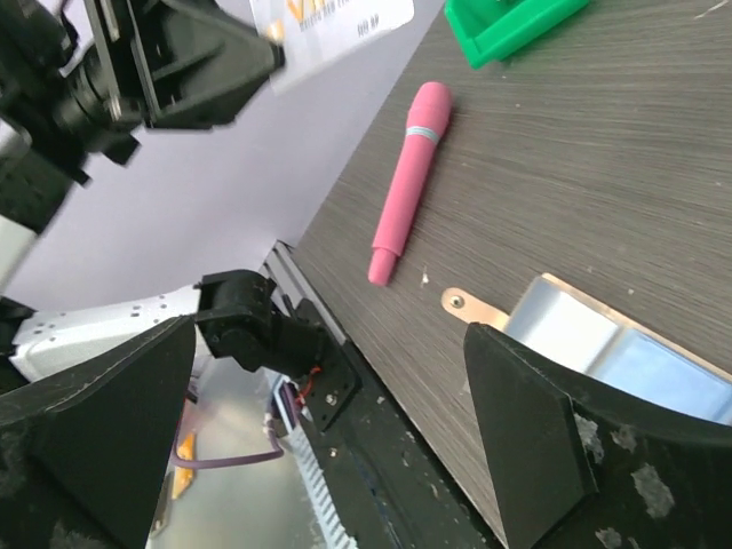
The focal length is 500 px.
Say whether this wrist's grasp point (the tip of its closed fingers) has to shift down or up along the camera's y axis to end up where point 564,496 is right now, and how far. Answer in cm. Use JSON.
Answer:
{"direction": "down", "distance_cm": 2.1}

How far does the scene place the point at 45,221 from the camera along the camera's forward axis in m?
0.372

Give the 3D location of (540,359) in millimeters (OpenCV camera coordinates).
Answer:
(38, 19, 111)

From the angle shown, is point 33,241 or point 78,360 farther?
point 78,360

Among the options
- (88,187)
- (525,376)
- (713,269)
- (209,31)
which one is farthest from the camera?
(88,187)

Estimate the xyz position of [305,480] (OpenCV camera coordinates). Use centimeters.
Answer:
(-6.0, 20.6, 48.7)

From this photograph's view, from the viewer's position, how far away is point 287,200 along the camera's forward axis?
2.612 ft

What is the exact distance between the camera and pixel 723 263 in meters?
0.281

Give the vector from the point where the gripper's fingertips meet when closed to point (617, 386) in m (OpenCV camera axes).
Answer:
(0.154, 0.045, 0.137)

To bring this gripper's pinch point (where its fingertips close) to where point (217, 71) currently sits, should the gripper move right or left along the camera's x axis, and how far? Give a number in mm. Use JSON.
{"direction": "left", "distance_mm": 66}

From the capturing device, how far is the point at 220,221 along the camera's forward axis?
0.770 meters

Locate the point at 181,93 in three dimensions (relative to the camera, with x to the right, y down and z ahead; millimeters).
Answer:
(-105, -103, 273)

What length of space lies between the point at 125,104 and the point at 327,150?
1.759ft

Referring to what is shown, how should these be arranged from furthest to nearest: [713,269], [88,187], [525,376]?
[88,187], [713,269], [525,376]

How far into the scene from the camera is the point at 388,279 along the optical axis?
20.64 inches

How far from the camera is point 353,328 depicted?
0.539 metres

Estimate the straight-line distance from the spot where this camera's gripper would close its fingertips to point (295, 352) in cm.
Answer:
38.4

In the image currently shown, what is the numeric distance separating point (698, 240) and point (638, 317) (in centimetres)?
5.4

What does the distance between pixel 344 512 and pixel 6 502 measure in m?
0.403

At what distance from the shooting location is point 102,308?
49.5 cm

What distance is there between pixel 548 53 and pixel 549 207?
0.591 ft

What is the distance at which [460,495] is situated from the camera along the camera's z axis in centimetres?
35.2

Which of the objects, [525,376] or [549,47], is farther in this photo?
[549,47]

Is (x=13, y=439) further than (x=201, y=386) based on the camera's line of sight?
No

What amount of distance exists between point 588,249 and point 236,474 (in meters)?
0.486

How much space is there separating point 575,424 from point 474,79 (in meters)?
0.543

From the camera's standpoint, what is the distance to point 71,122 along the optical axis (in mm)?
323
